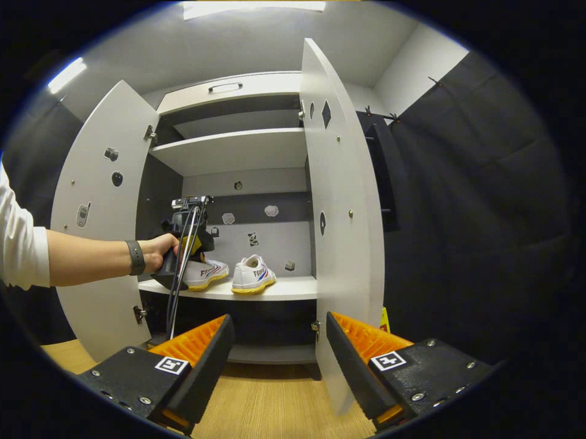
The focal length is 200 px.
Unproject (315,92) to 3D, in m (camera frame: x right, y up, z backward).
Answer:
(0.047, 0.256, -0.278)

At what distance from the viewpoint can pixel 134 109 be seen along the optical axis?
322 mm

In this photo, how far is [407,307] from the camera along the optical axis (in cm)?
73.2

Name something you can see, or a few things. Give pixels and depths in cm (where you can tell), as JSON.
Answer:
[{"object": "white sleeve", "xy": [16, 234]}, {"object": "wooden floor", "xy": [275, 405]}, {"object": "low bottom shelf", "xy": [267, 353], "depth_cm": 41.0}, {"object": "resting shoe", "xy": [253, 275], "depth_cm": 39.0}, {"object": "held shoe", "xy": [205, 272], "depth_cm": 41.8}]

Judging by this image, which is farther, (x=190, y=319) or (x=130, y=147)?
(x=190, y=319)

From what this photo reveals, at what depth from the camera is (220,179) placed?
74.3 centimetres

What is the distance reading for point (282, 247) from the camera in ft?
2.313

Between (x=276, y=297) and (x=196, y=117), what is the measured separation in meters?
0.685

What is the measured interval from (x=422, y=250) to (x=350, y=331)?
88.2cm

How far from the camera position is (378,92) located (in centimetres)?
158.9

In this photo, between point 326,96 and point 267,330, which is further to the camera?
point 267,330

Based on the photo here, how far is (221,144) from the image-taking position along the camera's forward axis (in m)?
0.509

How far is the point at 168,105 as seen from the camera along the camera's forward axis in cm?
45.4

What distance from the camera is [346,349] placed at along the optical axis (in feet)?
0.298

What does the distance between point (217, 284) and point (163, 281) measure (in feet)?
0.700

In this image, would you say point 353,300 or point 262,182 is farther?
point 262,182

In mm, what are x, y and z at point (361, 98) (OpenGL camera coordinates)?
(737, 1418, -1565)

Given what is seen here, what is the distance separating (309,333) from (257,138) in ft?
2.305
